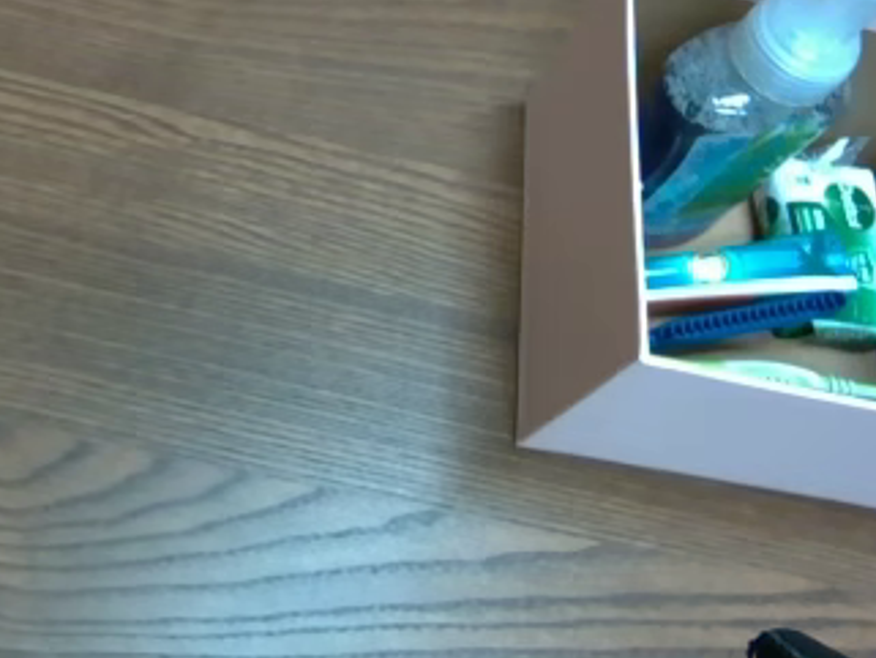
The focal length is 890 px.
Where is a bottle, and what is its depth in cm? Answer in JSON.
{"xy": [751, 94], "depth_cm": 32.8}
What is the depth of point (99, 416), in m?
0.346
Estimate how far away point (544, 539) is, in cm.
36.1
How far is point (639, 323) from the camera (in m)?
0.288
